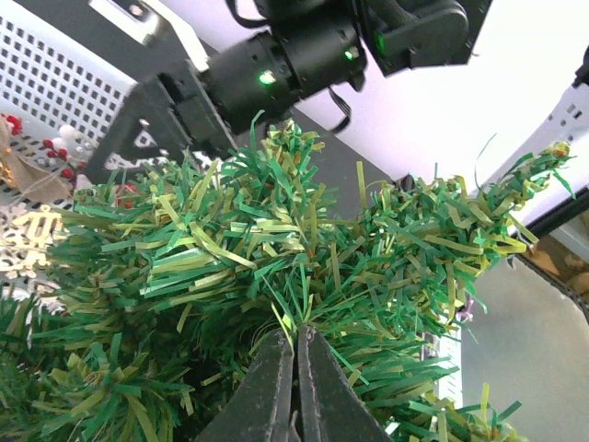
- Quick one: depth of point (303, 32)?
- 233mm.
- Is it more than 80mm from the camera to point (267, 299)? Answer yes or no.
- Yes.
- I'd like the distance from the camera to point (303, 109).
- 810mm.
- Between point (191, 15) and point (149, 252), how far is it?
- 821mm.
